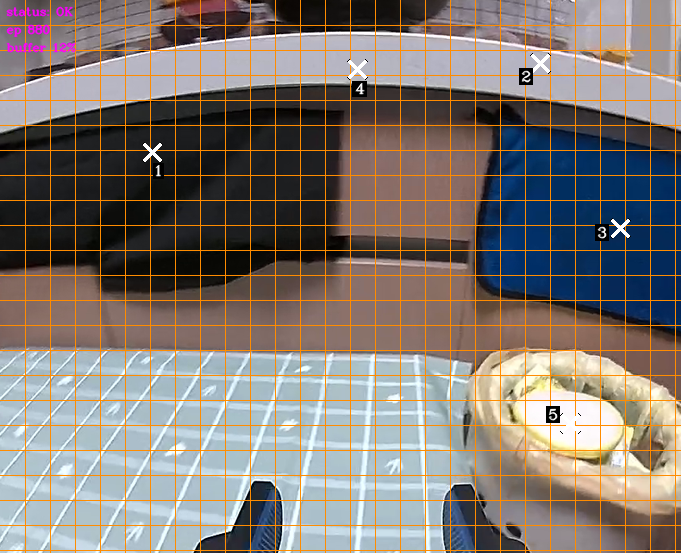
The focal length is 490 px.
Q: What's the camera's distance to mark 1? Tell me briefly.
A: About 48.4 cm from the camera.
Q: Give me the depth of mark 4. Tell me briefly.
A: 43.2 cm from the camera.
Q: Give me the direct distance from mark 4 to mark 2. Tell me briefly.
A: The distance is about 17.3 cm.
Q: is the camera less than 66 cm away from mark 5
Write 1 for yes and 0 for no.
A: 1
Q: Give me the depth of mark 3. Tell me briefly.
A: It's 47.2 cm away.
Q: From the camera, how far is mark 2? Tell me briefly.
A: Approximately 41.1 cm.
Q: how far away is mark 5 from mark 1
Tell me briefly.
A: roughly 49.0 cm
